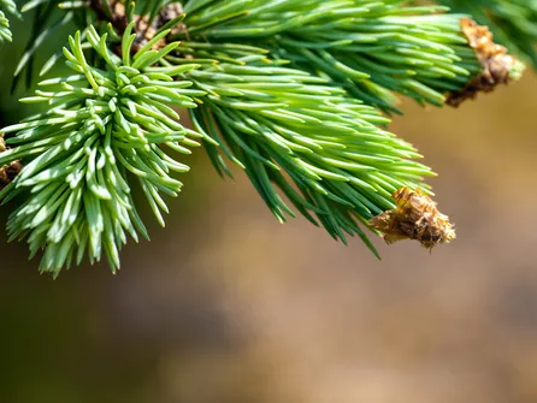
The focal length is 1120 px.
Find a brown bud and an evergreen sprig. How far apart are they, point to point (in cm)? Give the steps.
Brown bud: pixel (488, 64), depth ~ 21.1 cm
Evergreen sprig: pixel (336, 16), depth ~ 20.3 cm
Difference across the image ~ 2.9 cm
Depth difference = 21.1 - 20.3 = 0.8 cm
Distance = sqrt(difference across the image**2 + depth difference**2) = sqrt(2.9**2 + 0.8**2) = 3.0 cm
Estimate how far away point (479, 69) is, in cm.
21.1
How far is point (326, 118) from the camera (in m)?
0.192
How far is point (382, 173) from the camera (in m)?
0.191
